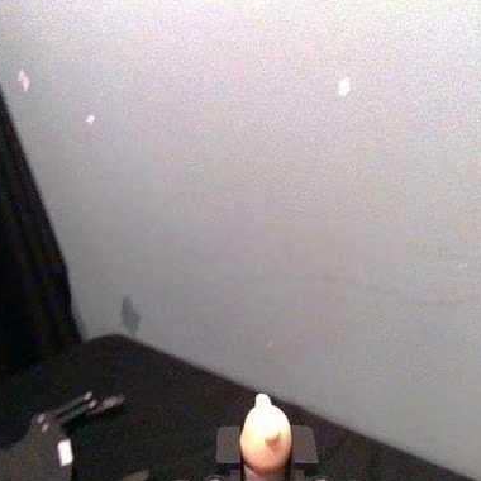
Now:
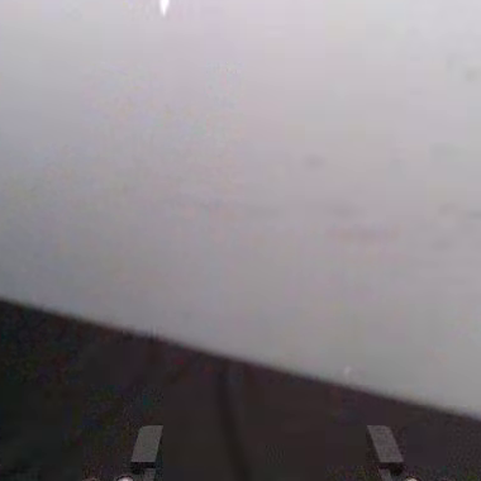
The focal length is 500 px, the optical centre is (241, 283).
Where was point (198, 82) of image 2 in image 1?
[373, 164]
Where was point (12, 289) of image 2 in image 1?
[154, 335]
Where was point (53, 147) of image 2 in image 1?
[210, 212]
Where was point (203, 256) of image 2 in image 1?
[360, 334]
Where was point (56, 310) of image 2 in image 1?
[195, 362]
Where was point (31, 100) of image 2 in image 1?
[191, 167]
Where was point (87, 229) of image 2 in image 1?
[236, 292]
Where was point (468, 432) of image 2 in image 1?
out of view
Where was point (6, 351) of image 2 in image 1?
[151, 403]
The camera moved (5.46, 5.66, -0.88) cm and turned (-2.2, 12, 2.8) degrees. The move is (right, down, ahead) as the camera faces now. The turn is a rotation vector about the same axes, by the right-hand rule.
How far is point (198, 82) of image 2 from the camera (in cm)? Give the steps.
Match in image 1: (373, 164)
Lens distortion: small
Without the rotation = (373, 164) rotated by (2.2, -12, -2.8) degrees = (260, 144)
Shift in x = 260 - 198 = 62 px
Pixels from centre = 260 - 241 = 19 px
Depth = (focal length · move right - pixels from centre · move ahead) / shift = (500 · 5.46 - 19 · (-0.88)) / 62 = (2730 - (-16.72)) / 62 = 2746.72 / 62 = 44.3 cm
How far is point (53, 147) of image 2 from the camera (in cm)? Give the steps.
Match in image 1: (210, 212)
Lens distortion: small
Without the rotation = (210, 212) rotated by (2.2, -12, -2.8) degrees = (97, 194)
Shift in y = 194 - 147 = 47 px
Pixels from centre = 194 - 283 = -89 px
Depth = (focal length · move down - pixels from centre · move ahead) / shift = (500 · 5.66 - (-89) · (-0.88)) / 47 = (2830 - 78.32) / 47 = 2751.68 / 47 = 58.5 cm
